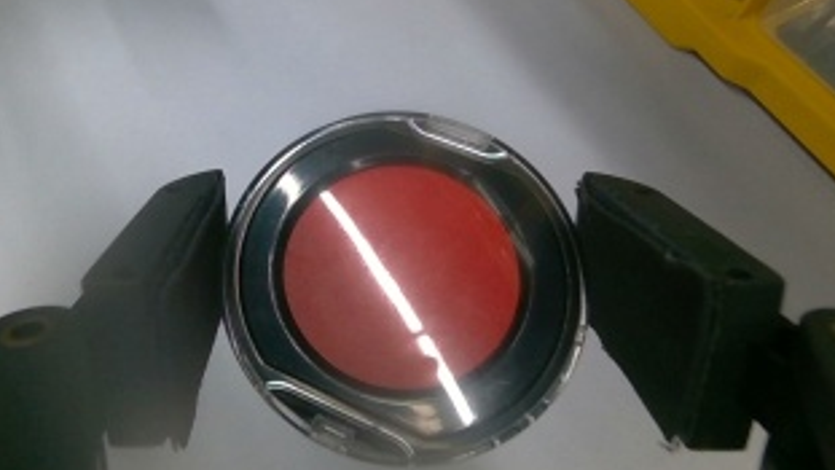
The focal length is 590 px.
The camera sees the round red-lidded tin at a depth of 8.2 cm.
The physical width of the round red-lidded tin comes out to 5.1 cm.
